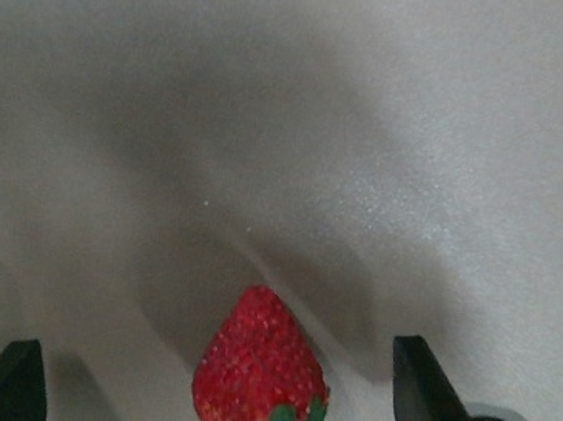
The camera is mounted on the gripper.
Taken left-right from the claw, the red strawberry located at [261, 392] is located 0.4 in right.
